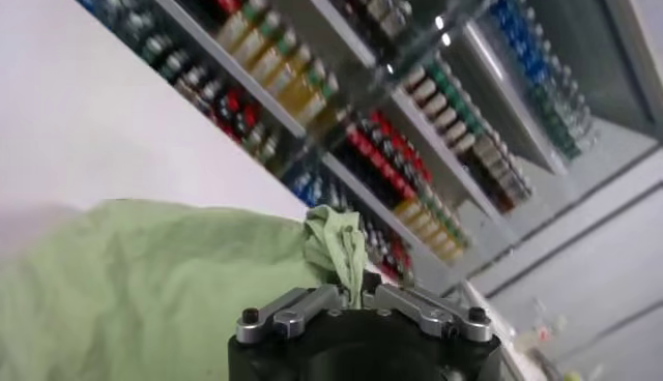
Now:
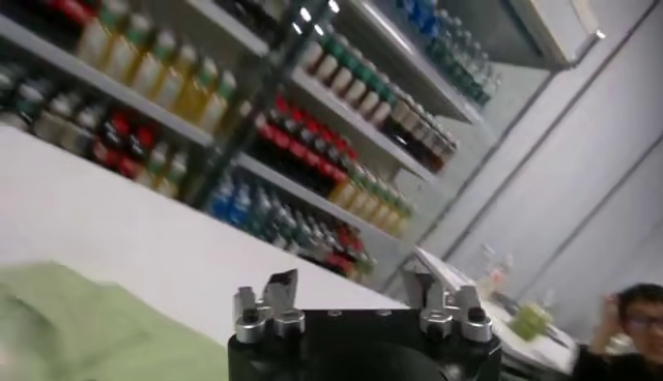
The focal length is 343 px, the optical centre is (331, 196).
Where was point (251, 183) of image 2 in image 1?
[325, 178]
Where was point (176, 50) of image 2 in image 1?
[296, 47]
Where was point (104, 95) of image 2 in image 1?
[224, 74]
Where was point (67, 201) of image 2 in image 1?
[227, 172]
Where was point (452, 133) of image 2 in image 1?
[530, 178]
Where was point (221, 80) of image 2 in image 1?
[326, 81]
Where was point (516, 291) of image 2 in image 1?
[559, 354]
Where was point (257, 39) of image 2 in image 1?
[367, 51]
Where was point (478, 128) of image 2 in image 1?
[559, 181]
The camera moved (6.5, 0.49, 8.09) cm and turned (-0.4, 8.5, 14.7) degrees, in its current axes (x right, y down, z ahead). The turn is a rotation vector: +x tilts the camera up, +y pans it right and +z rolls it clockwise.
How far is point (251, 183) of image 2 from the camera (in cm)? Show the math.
Match in image 1: (325, 178)
Lens distortion: small
Without the rotation = (325, 178) rotated by (0.4, -8.5, -14.7) degrees = (269, 184)
Parallax in x = 269 − 251 = 18 px
Pixels from centre = 269 − 331 = -62 px
Depth = (focal length × move right − pixels from centre × move ahead) / parallax = (343 × 6.5 − (-62) × 8.09) / 18 = (2229.5 − (-501.58)) / 18 = 2731.08 / 18 = 151.7 cm
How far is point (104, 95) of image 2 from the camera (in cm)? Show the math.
Match in image 1: (224, 74)
Lens distortion: small
Without the rotation = (224, 74) rotated by (0.4, -8.5, -14.7) degrees = (135, 103)
Parallax in x = 135 − 104 = 31 px
Pixels from centre = 135 − 331 = -196 px
Depth = (focal length × move right − pixels from centre × move ahead) / parallax = (343 × 6.5 − (-196) × 8.09) / 31 = (2229.5 − (-1585.64)) / 31 = 3815.14 / 31 = 123.1 cm
